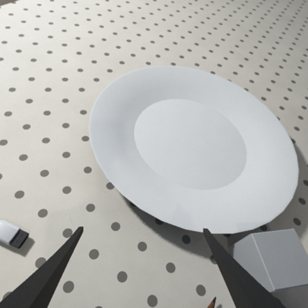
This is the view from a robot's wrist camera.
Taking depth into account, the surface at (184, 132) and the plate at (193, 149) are thirty millimetres apart.
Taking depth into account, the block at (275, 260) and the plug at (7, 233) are two hundred twenty-six millimetres apart.
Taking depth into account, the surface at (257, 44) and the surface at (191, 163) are three hundred eighty millimetres apart.
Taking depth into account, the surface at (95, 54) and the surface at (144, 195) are two hundred seventy-four millimetres apart.
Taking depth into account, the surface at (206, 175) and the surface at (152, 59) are two hundred thirty-nine millimetres apart.
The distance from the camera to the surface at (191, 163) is two hundred ninety-five millimetres.
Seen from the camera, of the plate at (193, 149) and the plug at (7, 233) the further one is the plate.
